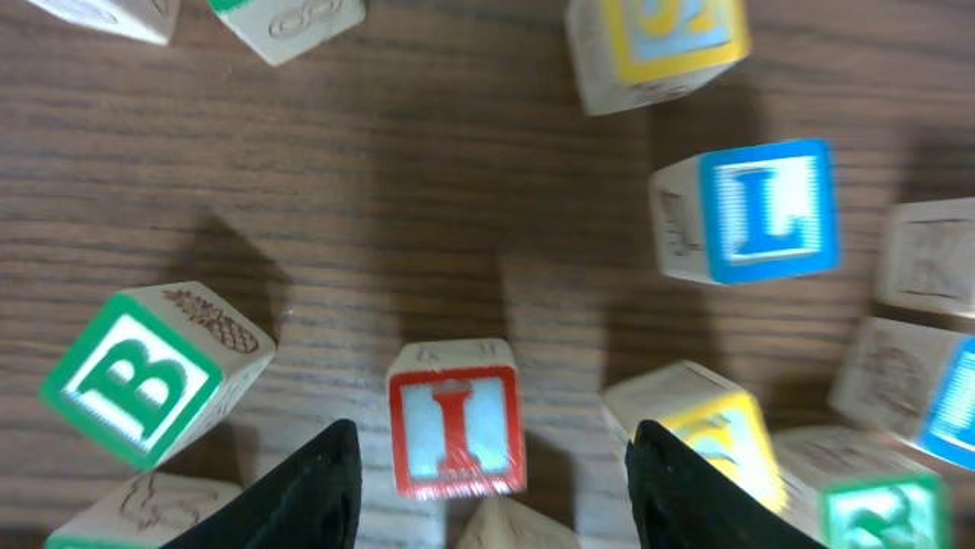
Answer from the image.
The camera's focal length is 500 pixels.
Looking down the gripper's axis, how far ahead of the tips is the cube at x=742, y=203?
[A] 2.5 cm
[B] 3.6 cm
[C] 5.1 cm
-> [B]
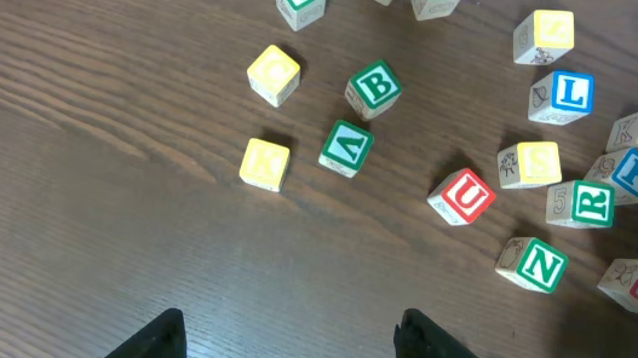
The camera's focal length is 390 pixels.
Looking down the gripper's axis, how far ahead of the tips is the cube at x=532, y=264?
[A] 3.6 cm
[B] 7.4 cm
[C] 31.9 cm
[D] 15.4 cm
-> [D]
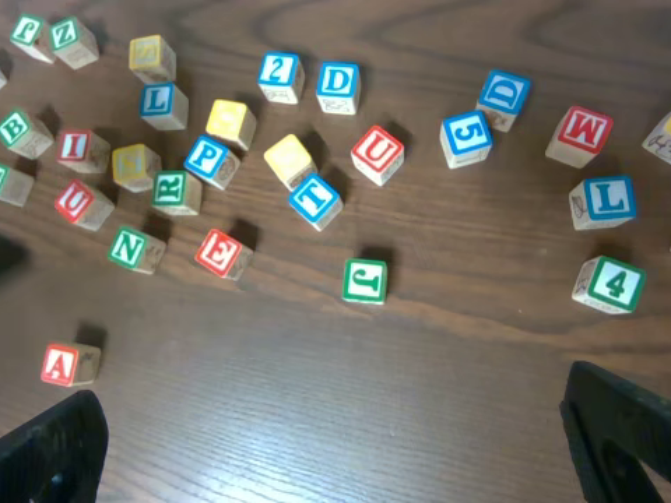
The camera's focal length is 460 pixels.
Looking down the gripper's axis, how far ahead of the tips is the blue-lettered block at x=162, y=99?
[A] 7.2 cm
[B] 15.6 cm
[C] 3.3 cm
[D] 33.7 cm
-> [D]
